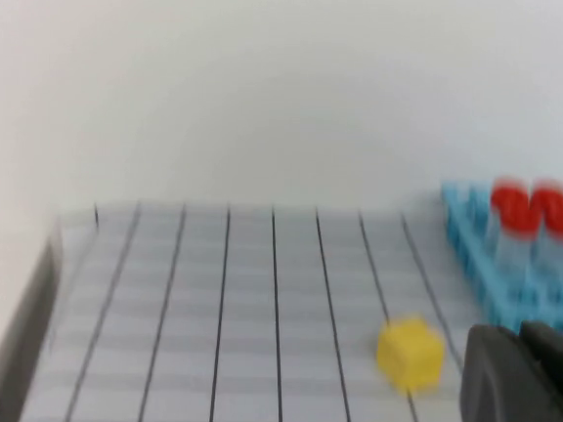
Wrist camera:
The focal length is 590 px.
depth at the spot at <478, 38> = 595mm
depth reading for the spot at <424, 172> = 673mm
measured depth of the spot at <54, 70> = 617mm
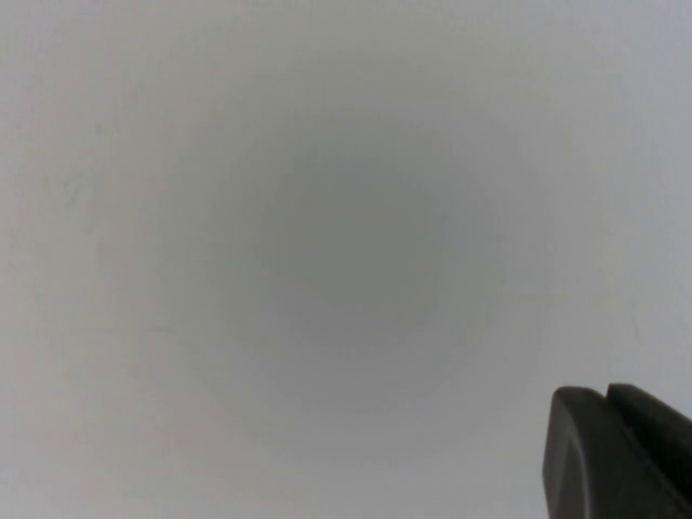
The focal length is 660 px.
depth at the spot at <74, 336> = 401mm
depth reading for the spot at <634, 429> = 98mm
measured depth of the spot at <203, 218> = 407mm
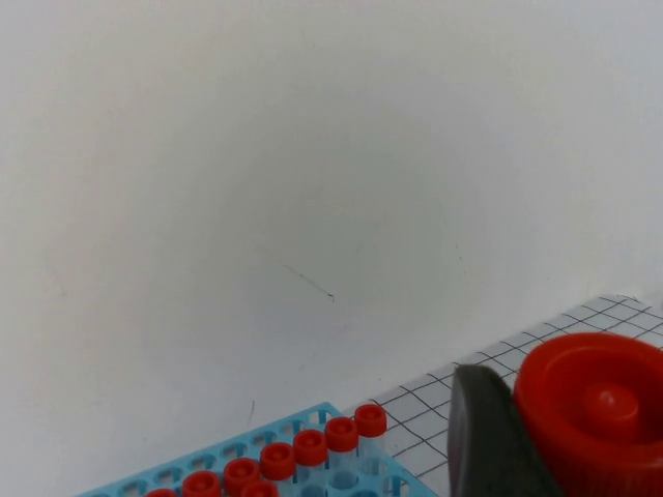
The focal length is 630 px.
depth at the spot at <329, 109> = 623mm
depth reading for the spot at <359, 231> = 692mm
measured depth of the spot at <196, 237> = 588mm
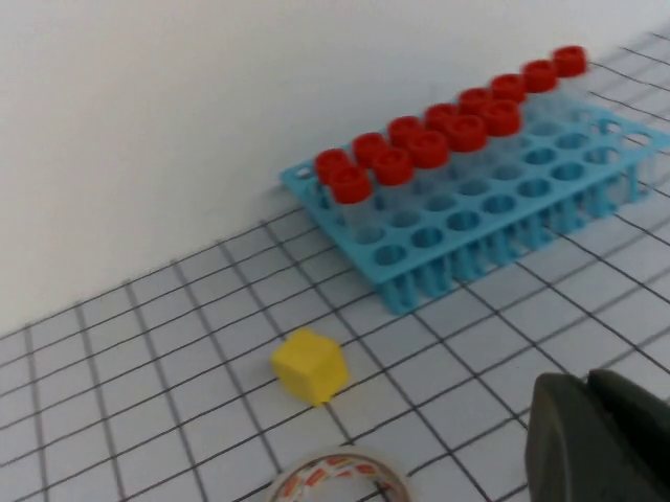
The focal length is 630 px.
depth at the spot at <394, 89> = 659mm
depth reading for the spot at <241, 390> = 489mm
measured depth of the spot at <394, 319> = 514mm
